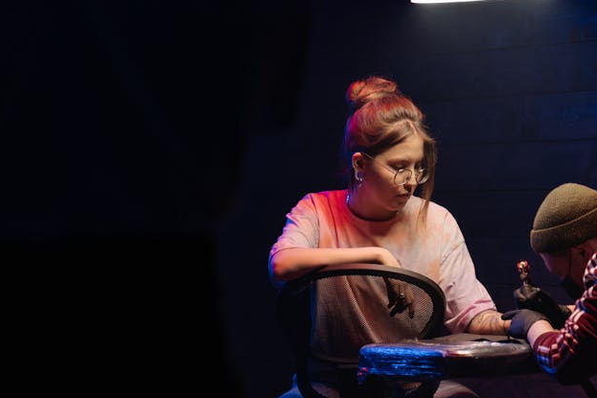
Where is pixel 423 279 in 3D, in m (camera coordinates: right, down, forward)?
(0.31, 0.20, 2.75)

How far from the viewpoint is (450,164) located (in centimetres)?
432

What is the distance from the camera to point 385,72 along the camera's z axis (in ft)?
14.8

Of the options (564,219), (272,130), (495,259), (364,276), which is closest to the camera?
(272,130)

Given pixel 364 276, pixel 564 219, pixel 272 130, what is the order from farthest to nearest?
pixel 364 276, pixel 564 219, pixel 272 130

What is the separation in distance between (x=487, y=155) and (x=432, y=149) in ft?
2.96

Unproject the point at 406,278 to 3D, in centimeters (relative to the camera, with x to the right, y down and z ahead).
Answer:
(27, 20, 275)

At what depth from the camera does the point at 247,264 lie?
4867 millimetres

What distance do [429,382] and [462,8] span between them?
2121 millimetres

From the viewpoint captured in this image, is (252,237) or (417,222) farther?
(252,237)

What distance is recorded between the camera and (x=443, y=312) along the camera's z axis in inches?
113

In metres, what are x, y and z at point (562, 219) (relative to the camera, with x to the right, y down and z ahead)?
(0.66, 0.05, 2.72)

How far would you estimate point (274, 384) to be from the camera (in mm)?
4793

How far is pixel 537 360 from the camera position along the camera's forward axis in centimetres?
253

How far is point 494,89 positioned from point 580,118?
379 millimetres

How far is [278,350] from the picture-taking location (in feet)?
15.7

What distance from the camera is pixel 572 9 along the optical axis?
13.2ft

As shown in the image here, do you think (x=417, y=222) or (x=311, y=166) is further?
(x=311, y=166)

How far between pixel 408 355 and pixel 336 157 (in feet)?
7.30

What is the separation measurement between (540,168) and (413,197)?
0.71 m

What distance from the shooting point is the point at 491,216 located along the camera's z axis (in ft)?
13.8

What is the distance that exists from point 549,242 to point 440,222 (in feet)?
2.60
